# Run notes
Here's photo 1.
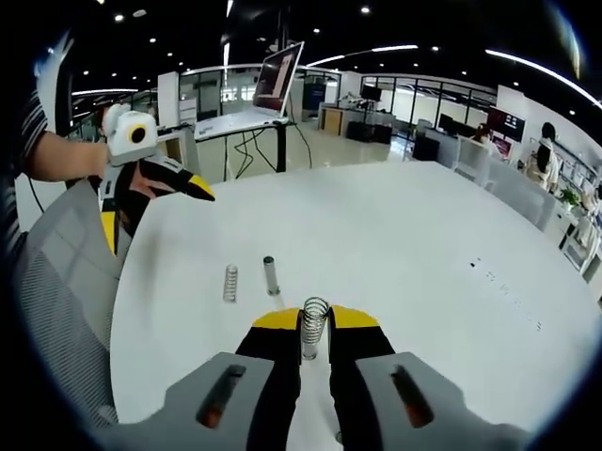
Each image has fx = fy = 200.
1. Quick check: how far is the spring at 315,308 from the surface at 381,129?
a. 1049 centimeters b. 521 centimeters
b
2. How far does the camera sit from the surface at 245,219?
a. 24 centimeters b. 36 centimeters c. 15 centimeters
b
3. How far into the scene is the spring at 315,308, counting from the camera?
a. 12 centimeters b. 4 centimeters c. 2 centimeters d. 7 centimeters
a
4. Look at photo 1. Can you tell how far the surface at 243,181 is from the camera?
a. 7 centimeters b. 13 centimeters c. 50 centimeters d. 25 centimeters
c
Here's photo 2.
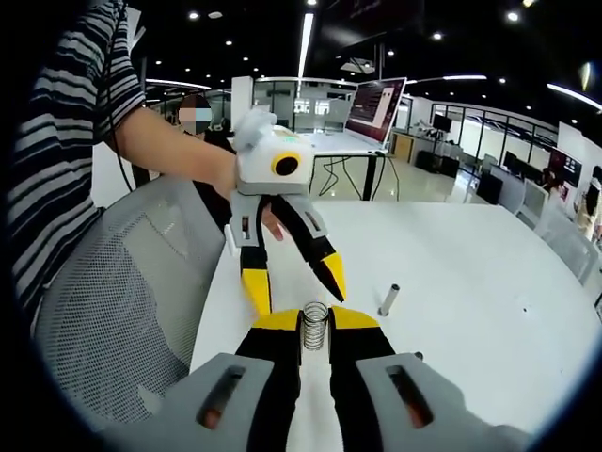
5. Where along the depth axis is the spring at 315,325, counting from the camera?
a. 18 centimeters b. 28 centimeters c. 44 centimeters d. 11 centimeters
d
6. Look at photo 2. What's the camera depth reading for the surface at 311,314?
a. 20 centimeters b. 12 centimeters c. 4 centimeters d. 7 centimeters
b
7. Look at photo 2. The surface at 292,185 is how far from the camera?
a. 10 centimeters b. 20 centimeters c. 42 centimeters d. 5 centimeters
b
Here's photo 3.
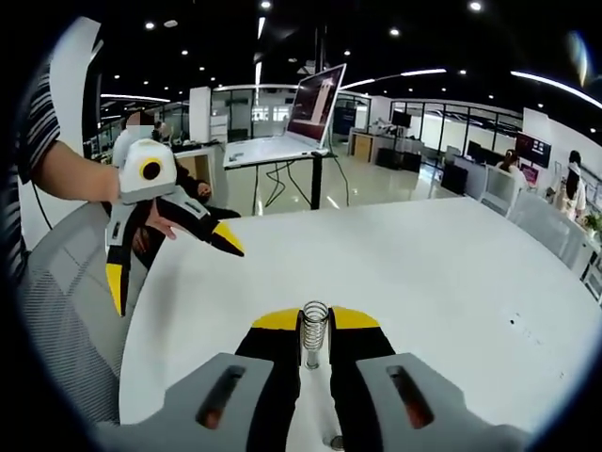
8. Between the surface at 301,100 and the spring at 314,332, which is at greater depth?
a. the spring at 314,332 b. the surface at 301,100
b
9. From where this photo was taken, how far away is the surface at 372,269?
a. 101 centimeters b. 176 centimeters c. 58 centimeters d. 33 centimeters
d
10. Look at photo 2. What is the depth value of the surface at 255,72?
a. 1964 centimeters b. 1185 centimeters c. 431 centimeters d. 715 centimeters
c
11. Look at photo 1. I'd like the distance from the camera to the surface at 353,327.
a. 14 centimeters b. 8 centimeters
b
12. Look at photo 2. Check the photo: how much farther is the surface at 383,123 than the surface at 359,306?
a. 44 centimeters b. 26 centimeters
b
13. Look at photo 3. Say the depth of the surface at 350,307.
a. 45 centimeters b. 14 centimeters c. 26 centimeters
c
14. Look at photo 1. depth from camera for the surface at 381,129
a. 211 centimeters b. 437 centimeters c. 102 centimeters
b
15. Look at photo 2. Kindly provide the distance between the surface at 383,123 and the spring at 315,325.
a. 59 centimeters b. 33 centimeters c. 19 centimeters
a
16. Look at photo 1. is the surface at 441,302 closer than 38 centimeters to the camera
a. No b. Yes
b
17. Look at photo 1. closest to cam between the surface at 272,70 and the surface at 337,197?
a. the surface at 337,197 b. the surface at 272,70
a
